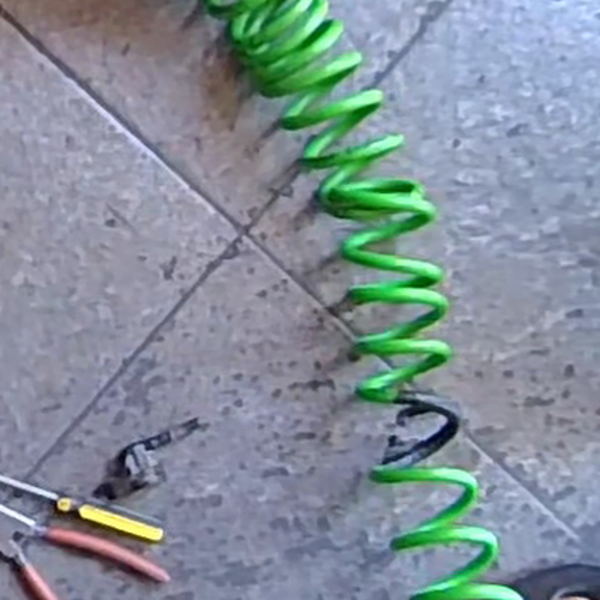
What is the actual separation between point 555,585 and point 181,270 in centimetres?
30.0

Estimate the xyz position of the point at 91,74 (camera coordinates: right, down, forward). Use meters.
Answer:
(-0.122, -0.131, 0.644)

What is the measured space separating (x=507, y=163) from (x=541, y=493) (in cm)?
20.5

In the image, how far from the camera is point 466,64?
26.71 inches

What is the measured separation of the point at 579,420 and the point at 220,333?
0.230 m

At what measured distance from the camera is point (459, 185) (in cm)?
68.1

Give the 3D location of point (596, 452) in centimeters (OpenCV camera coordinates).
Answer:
(18.4, 9.6, 69.8)

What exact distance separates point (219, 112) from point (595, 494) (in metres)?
0.330

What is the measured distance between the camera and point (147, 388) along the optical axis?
0.659 meters

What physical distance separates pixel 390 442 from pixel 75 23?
1.006 ft

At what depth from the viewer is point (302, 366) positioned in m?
0.670

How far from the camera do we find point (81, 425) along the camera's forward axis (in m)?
0.654

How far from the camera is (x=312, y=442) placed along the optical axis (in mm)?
673

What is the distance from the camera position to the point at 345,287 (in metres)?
0.673

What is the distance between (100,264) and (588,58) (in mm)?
316

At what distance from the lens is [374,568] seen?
0.684 meters

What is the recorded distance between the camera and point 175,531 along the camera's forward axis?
2.180ft

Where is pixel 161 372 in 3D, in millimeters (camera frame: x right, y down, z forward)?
(-84, 44, 660)
